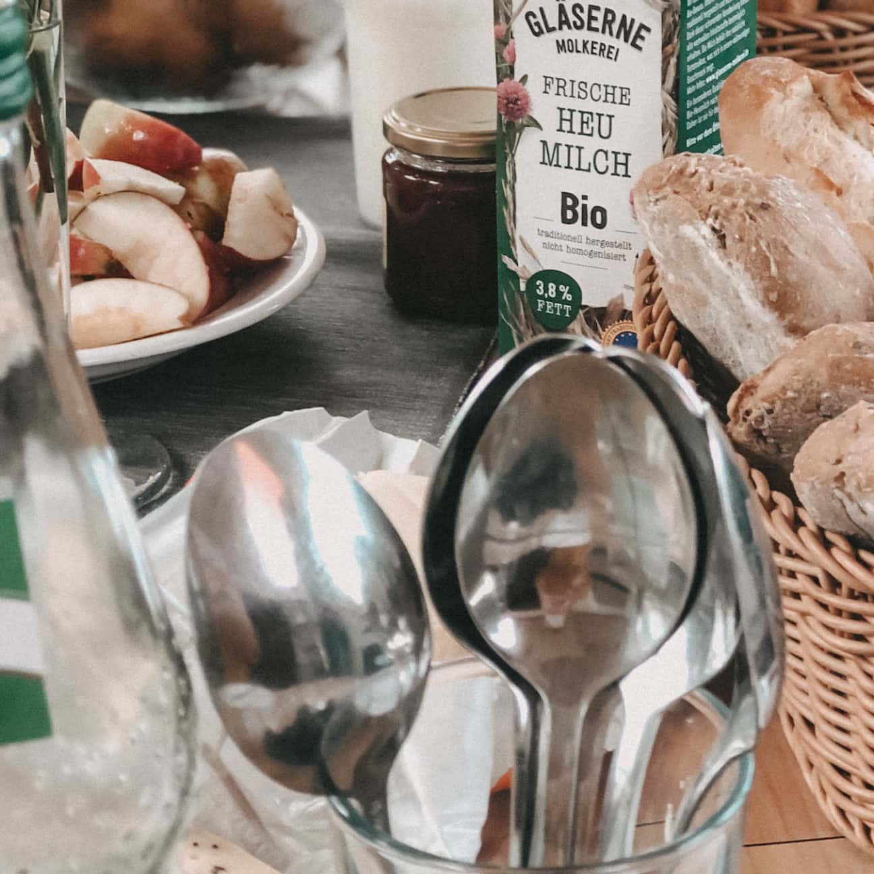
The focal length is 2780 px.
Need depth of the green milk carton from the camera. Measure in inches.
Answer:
35.1 inches
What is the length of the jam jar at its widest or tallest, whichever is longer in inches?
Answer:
3.4 inches
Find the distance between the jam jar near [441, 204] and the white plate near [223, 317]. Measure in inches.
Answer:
3.7 inches
